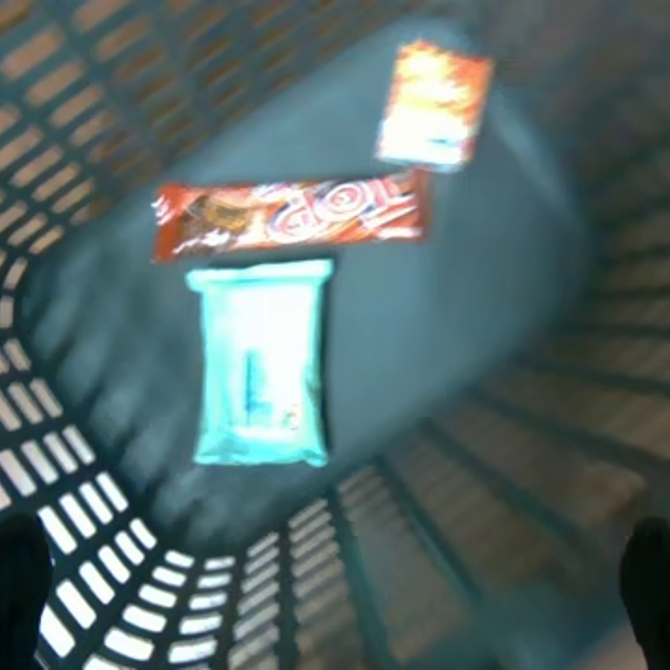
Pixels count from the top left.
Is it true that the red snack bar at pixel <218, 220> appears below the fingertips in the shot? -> No
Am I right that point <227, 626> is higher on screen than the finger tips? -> No
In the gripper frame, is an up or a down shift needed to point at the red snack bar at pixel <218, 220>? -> Down
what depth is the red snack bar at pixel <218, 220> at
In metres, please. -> 0.389 m
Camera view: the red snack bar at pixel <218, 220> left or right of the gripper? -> Left
